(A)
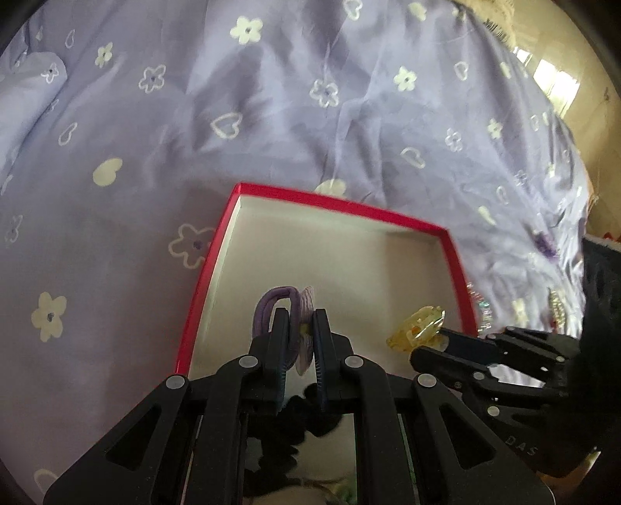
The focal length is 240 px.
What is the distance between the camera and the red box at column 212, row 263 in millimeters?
151mm
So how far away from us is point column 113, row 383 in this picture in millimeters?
102mm
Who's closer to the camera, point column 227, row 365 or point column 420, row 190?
point column 227, row 365
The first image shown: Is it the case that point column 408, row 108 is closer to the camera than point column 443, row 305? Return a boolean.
false
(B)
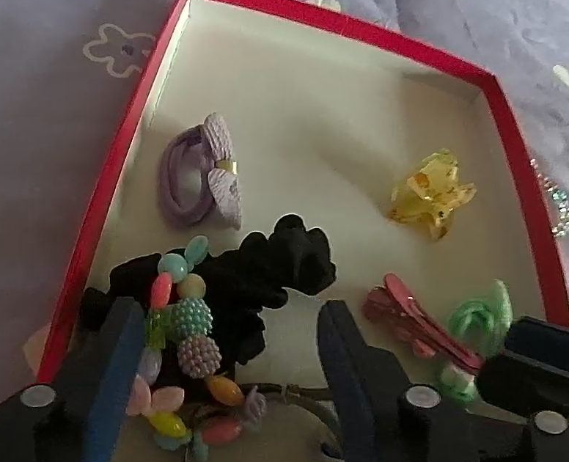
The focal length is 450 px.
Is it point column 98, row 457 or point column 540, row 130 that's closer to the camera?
point column 98, row 457
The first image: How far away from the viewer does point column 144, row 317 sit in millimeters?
133mm
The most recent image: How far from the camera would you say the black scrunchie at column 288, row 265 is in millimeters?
144mm
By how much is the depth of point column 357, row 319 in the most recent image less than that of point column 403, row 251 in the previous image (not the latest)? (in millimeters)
35mm
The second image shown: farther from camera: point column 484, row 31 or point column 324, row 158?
point column 484, row 31
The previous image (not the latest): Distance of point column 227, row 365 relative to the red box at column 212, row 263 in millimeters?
88mm
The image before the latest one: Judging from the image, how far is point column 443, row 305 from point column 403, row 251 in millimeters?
65mm
